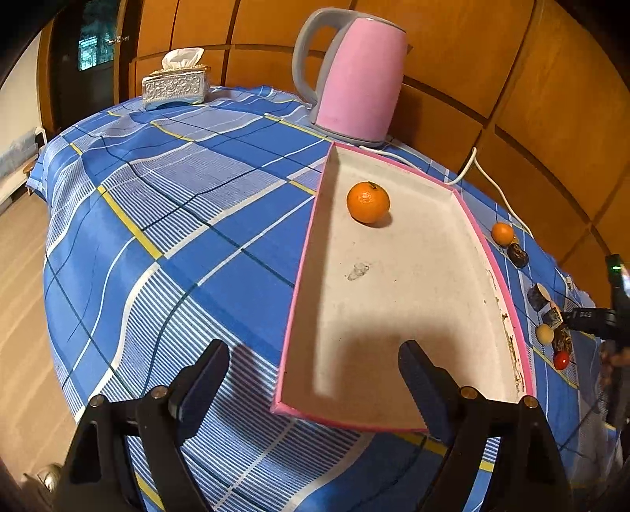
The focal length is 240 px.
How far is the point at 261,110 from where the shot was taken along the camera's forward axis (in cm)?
41.9

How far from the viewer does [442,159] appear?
1.485ft

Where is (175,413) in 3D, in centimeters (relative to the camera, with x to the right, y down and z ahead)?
(-4.4, 4.5, 6.0)

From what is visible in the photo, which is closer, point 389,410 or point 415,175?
point 389,410

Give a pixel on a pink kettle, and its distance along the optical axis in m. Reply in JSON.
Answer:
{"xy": [356, 79], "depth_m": 0.279}

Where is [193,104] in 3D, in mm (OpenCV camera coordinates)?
(-287, -410, 427)

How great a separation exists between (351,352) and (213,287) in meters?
0.095

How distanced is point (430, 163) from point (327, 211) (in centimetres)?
35.0

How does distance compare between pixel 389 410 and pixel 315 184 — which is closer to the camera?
pixel 389 410

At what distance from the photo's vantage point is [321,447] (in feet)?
0.358

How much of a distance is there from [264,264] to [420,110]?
0.509 m

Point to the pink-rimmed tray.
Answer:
(302, 276)

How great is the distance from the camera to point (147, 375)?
0.403 ft

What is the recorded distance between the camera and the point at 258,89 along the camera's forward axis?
1.764 feet

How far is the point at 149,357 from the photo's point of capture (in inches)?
4.93

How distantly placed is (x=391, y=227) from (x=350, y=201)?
0.052 meters

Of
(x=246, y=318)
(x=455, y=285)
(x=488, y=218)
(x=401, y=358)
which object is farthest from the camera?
(x=488, y=218)

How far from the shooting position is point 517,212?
41.3 centimetres

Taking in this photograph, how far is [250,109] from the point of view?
1.350ft
